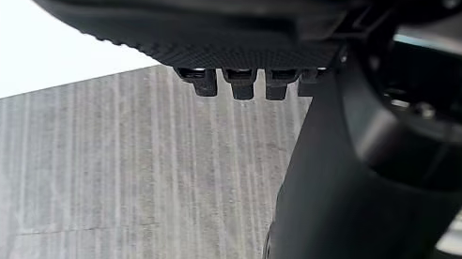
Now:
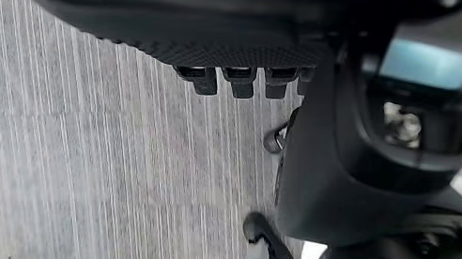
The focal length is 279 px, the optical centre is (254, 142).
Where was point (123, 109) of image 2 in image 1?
[156, 221]
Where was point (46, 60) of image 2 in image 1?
[90, 178]
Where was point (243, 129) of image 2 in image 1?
hidden
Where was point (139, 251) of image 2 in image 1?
out of view
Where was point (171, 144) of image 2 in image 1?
[202, 257]
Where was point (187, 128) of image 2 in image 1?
[218, 238]
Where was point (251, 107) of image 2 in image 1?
hidden
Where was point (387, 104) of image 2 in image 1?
moved
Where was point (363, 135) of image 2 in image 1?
moved
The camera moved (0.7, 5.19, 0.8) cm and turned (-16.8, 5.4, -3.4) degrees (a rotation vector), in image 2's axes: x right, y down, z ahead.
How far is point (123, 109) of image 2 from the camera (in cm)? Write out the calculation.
Same point in image 1: (156, 221)
Lens distortion: small
With the camera's turn undone = (156, 221) rotated by (16.8, -5.4, 3.4) degrees = (127, 132)
Shift in y = 132 - 109 = 23 px
Pixels from centre = 132 - 142 = -10 px
Depth = (focal length * move down - pixels from centre * move ahead) / shift = (279 * 5.19 - (-10) * 0.8) / 23 = (1448.01 - (-8)) / 23 = 1456.01 / 23 = 63.3 cm
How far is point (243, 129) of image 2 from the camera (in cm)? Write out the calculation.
Same point in image 1: hidden, so can't triangulate
Depth by eye: about 61.7 cm
